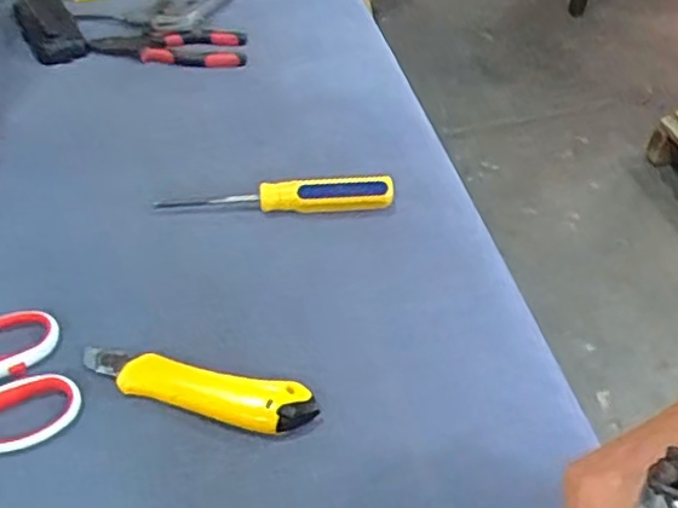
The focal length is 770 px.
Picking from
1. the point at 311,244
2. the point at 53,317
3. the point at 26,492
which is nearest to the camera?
the point at 26,492

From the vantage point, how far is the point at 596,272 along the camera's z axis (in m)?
1.651

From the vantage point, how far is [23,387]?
0.530 m

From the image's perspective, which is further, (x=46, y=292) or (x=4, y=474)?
(x=46, y=292)

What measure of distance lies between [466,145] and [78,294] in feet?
4.605

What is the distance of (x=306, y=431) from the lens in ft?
1.722

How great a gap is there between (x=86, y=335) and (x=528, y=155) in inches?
57.52

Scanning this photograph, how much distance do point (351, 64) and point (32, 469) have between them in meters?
0.556

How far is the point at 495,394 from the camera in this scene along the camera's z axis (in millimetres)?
561

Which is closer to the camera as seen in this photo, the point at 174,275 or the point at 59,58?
the point at 174,275

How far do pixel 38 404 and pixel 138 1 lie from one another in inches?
20.54

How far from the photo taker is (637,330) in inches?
60.89

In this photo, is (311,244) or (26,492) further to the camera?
(311,244)

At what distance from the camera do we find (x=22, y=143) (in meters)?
0.693

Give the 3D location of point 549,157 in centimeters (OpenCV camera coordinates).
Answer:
(50.5, -23.1, 183.9)

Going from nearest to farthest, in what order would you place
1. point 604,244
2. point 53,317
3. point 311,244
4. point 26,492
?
point 26,492, point 53,317, point 311,244, point 604,244

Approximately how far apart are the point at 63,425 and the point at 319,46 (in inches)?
19.90

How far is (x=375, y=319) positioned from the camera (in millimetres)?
600

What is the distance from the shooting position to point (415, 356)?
0.573 metres

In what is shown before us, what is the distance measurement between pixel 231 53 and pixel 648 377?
1.067 metres

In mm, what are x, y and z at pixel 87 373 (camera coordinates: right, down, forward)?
(-176, 84, 547)

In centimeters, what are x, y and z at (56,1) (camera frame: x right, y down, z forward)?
(-29.2, -26.1, 80.7)

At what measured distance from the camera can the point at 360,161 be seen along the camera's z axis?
0.744 meters
